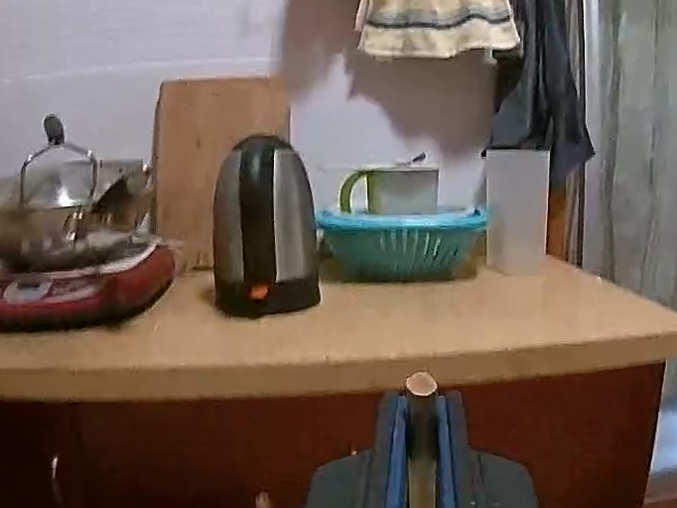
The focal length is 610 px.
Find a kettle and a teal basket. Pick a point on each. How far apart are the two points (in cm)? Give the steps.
Kettle: pixel (265, 235), depth ≈ 76.2 cm
Teal basket: pixel (375, 249), depth ≈ 95.1 cm
Offset across the image ≈ 12.8 cm
Depth offset = 95.1 - 76.2 = 18.9 cm
Total distance = √(offset across the image² + depth offset²) = √(12.8² + 18.9²) = 22.8 cm
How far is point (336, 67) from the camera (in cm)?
114.5
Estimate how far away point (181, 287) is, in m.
0.94
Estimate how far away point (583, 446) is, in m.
0.75
